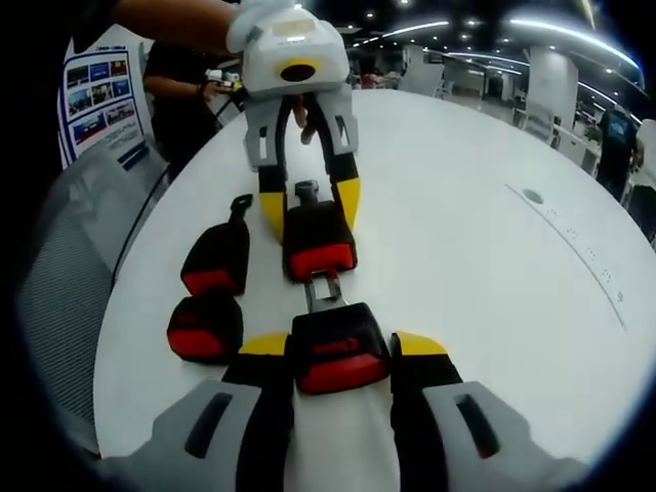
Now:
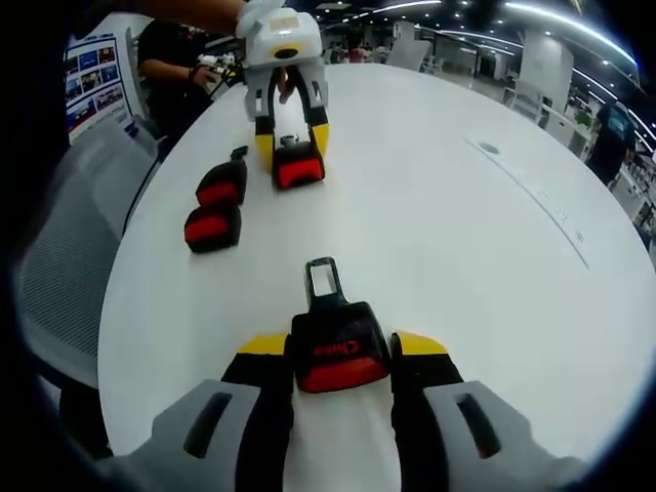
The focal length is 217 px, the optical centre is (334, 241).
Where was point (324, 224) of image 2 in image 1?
hidden
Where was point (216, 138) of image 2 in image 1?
[217, 178]
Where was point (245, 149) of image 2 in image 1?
[249, 199]
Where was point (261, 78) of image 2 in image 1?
[266, 110]
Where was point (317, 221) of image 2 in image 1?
hidden
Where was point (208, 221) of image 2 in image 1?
[196, 342]
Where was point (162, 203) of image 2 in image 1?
[148, 266]
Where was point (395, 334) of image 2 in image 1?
on the gripper
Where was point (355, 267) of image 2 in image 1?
hidden
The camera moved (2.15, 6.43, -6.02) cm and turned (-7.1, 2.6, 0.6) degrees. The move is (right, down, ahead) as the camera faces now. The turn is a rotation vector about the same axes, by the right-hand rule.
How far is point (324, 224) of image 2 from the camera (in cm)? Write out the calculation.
Same point in image 1: hidden, so can't triangulate
Depth ≈ 18.6 cm
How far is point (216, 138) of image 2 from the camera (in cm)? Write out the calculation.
Same point in image 1: (217, 178)
Lens distortion: too large to triangulate
Depth ≈ 36.4 cm
